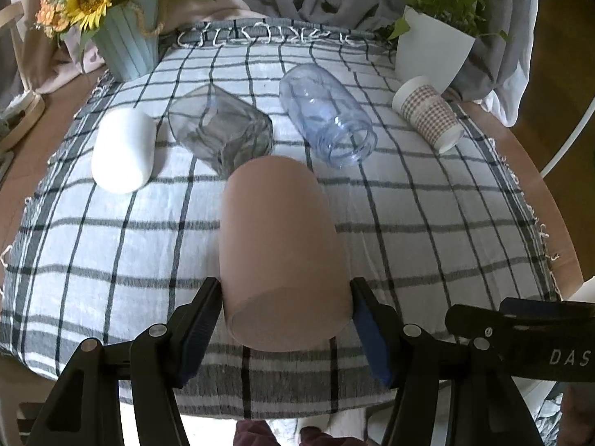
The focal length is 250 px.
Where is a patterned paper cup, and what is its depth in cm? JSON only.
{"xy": [418, 103], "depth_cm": 26.7}
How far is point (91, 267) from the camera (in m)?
0.177
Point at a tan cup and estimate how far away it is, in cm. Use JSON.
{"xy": [281, 254], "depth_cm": 10.6}
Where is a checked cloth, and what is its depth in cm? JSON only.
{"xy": [436, 232], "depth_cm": 21.9}
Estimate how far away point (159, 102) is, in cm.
30.6
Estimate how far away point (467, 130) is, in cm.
32.9
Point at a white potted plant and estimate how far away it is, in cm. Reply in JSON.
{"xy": [436, 30], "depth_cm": 26.1}
